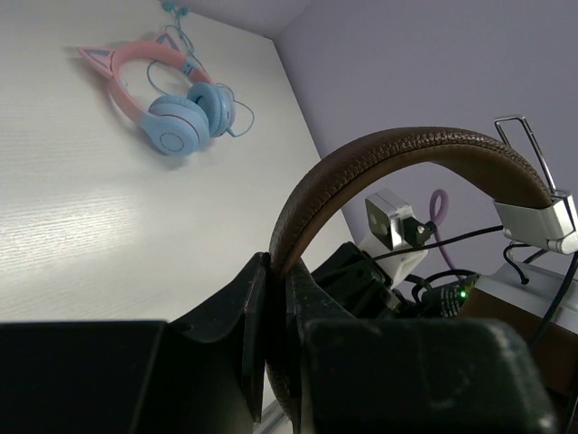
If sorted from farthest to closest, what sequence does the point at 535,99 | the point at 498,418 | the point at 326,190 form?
the point at 535,99
the point at 326,190
the point at 498,418

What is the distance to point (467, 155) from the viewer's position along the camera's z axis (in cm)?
13.1

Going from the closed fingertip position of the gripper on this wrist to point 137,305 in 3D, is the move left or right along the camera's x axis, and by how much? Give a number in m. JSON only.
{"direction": "left", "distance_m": 0.179}

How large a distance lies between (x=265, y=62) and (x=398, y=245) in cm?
66.9

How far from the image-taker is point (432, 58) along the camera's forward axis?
0.69m

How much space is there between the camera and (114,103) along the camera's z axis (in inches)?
19.26

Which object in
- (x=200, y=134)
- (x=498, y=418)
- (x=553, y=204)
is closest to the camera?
(x=498, y=418)

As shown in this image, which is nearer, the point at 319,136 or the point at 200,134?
the point at 200,134

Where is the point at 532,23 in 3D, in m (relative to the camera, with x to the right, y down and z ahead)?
(0.407, -0.336, 0.591)

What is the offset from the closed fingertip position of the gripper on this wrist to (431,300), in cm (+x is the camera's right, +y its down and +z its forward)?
(13.2, 5.5, 16.9)

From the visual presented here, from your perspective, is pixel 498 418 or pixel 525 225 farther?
pixel 525 225

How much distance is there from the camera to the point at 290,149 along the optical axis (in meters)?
0.78

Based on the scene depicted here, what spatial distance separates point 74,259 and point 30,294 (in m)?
0.05

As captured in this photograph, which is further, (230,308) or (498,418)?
(230,308)

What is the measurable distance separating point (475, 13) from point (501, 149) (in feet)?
2.18

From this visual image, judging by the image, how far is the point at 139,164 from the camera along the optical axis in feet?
1.60

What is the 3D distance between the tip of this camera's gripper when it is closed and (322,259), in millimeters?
592

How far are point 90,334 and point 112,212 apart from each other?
0.45 m

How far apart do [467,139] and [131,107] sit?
460mm

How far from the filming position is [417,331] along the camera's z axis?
0.109 ft

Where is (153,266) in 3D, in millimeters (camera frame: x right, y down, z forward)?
(-178, 57, 454)

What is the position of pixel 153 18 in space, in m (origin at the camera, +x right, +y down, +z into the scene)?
(-0.236, -0.349, 0.601)

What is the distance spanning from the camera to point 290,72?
88.4cm

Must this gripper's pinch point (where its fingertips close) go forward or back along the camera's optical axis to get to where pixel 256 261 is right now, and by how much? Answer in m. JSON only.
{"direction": "back", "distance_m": 0.019}

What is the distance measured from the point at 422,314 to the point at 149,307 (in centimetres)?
31.6

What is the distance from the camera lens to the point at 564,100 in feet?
1.92

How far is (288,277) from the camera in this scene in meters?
0.11
